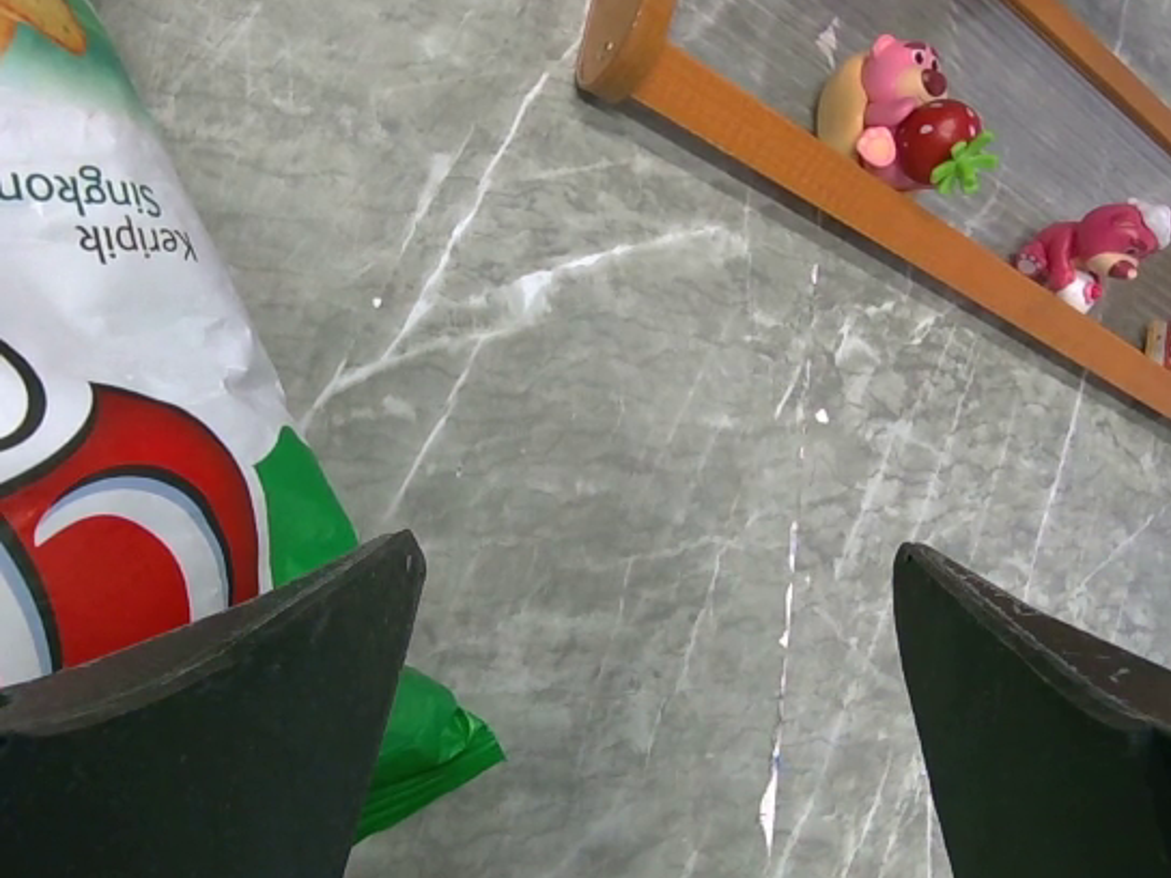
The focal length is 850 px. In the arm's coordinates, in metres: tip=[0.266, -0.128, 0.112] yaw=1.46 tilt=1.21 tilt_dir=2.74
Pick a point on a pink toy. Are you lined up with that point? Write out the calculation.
Pink toy: at (1073, 257)
Going straight down, the gripper lands at: (444, 587)
Gap right in the picture ≈ 0.270 m
Gap up in the picture ≈ 0.164 m
Picture right, in the arm's axes = (cos(yaw), sin(yaw)) = (cos(1.46), sin(1.46)) = (0.111, 0.994)
Picture up, in the arm's axes = (-sin(yaw), cos(yaw)) = (-0.994, 0.111)
Move = gap right * picture right + gap up * picture up = 0.270 * (0.111, 0.994) + 0.164 * (-0.994, 0.111) = (-0.133, 0.287) m
Target = tip + move = (0.266, -0.128) + (-0.133, 0.287) = (0.133, 0.159) m
Distance to move = sqrt((-0.133)^2 + 0.287^2) = 0.316 m
Lined up (within 0.02 m)? 0.316 >= 0.02, so no
